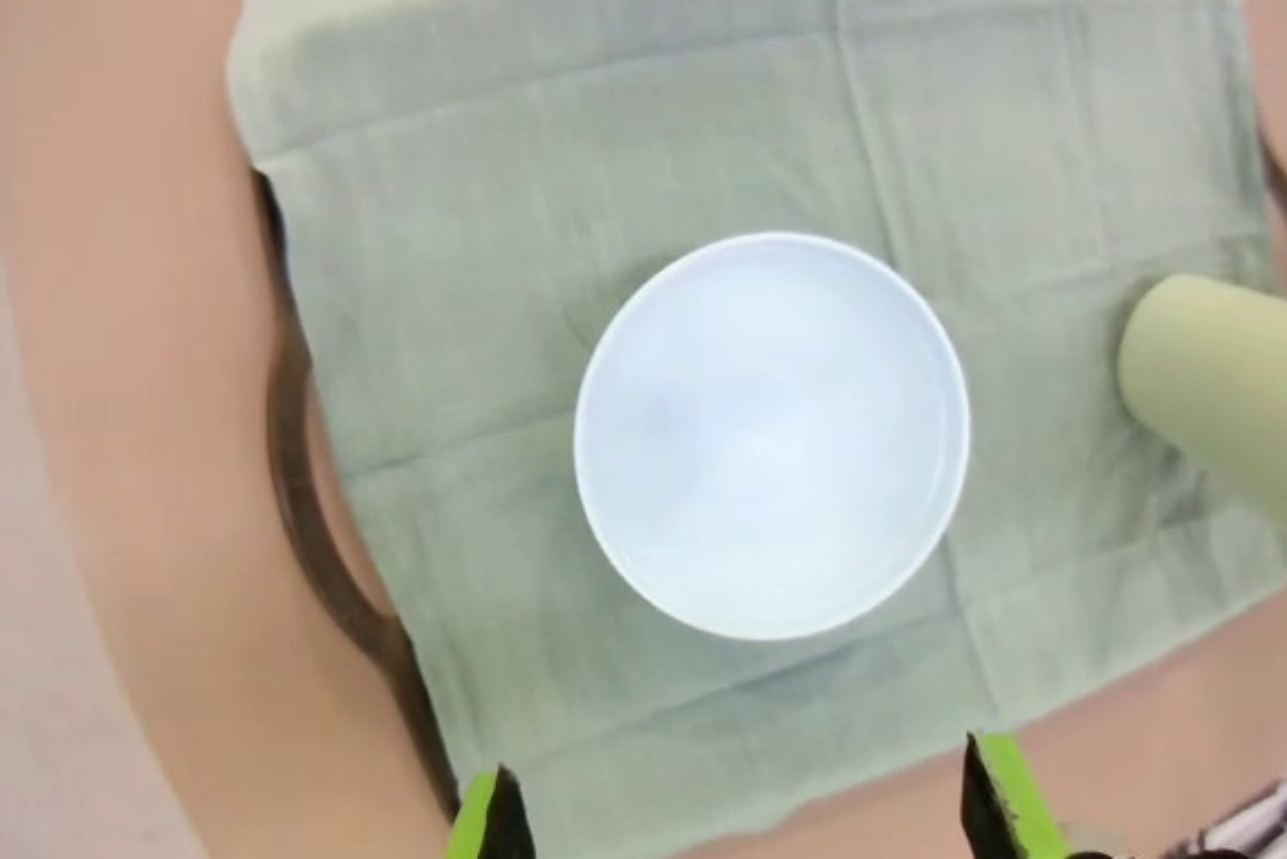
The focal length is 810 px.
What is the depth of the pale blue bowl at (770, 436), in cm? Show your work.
Real span ≈ 12.8 cm
Edges: (771, 232), (771, 640)
Span in pixels = 640 - 232 = 408 px
Depth = focal length · real span / span in pixels = 810 · 12.8 / 408 = 25.4 cm
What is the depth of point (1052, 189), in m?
0.294
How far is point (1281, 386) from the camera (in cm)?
22.8
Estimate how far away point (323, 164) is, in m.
0.219
